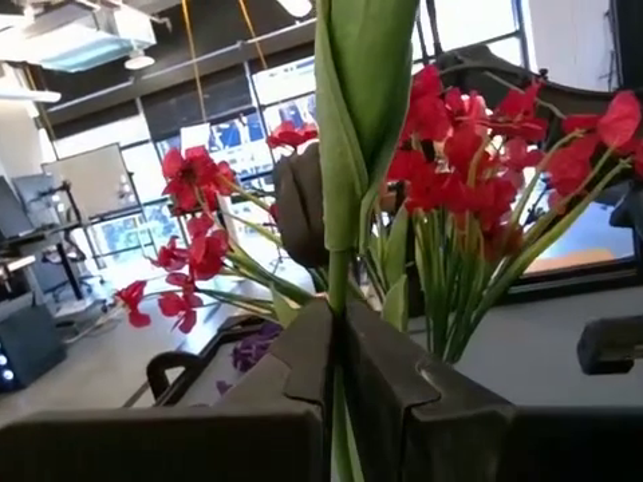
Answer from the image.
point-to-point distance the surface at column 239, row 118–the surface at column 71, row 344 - 258 centimeters
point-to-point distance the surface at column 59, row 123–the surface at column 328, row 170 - 523 centimeters
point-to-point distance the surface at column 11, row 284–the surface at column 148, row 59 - 240 centimeters
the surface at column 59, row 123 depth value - 437 centimeters
